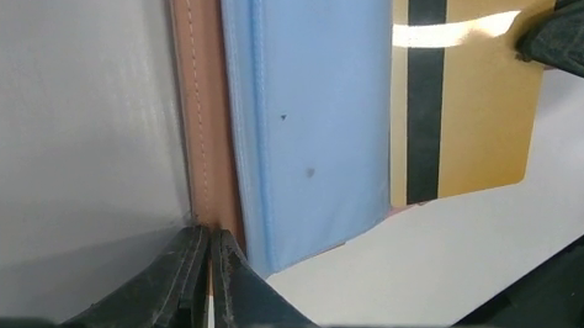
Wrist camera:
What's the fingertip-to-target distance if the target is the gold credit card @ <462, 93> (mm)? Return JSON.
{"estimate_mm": 103}
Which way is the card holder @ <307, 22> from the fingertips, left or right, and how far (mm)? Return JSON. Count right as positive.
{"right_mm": 28}
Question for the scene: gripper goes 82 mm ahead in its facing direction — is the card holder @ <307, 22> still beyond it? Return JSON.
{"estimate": false}
